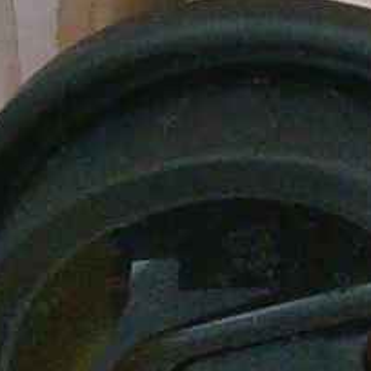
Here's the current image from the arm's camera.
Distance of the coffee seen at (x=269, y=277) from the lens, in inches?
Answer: 2.9
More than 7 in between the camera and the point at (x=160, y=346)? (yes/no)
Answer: no
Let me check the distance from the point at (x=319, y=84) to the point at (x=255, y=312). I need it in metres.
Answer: 0.025
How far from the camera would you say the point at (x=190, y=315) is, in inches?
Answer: 3.0
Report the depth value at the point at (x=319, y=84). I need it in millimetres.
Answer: 74
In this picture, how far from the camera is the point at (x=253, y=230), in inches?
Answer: 2.8
